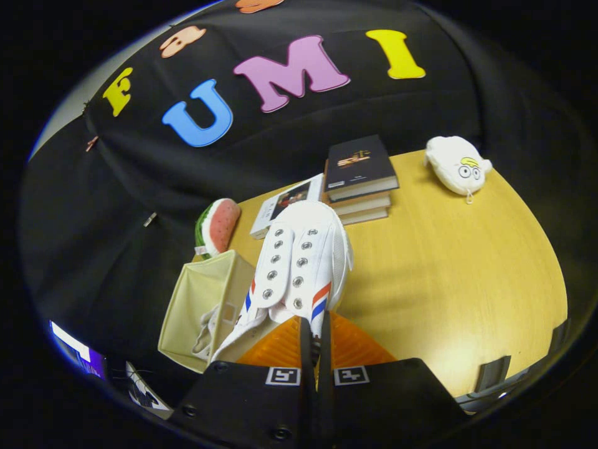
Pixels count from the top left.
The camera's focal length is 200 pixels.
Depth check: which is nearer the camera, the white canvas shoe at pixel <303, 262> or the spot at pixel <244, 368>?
Going with the spot at pixel <244, 368>.
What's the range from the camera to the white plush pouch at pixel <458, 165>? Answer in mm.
Somewhere near 345 mm.
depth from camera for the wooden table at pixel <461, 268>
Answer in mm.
The depth is 279 mm.
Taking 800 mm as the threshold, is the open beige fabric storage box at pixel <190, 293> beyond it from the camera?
No.
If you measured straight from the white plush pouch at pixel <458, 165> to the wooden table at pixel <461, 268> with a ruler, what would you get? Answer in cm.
Close to 26.9 cm.
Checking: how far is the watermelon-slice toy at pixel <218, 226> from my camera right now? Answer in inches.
The watermelon-slice toy at pixel <218, 226> sits about 27.0 in away.
